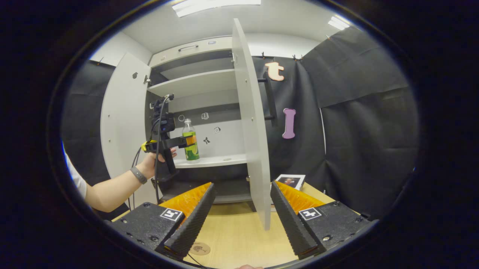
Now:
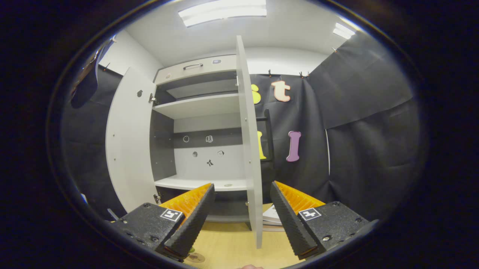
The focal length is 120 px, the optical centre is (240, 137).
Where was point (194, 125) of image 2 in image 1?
[189, 104]
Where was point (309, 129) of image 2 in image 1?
[303, 107]
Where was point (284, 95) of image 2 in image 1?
[278, 75]
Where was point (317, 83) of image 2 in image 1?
[311, 65]
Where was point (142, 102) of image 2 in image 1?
[137, 83]
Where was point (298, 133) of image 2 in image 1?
[293, 111]
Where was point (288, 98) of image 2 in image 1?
[282, 77]
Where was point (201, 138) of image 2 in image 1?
[197, 115]
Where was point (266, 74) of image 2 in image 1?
[260, 56]
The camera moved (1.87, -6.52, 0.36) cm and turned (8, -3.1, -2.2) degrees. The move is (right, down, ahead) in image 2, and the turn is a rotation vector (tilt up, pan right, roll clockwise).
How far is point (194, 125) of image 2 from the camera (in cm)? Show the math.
Same point in image 1: (189, 104)
Lens distortion: too large to triangulate
Depth by eye ≈ 76.7 cm
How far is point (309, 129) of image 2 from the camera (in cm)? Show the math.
Same point in image 1: (303, 107)
Lens distortion: too large to triangulate
Depth by eye ≈ 93.5 cm
